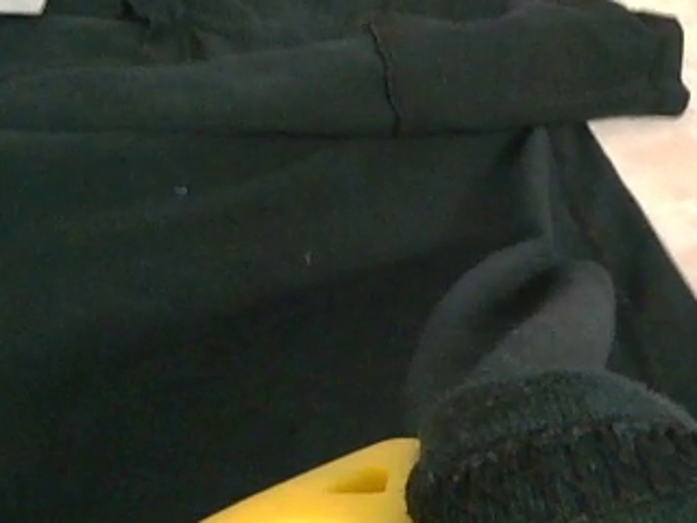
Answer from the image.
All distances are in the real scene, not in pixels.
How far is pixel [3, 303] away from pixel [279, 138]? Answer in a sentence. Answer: It's about 14.0cm.
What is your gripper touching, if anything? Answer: Dark fabric
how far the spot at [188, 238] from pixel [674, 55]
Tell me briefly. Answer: Best guess: 30.8cm.
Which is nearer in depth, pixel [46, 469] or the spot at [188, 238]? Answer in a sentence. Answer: I'd say pixel [46, 469].
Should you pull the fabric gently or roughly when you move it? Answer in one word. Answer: Gently
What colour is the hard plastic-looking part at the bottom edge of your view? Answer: Yellow
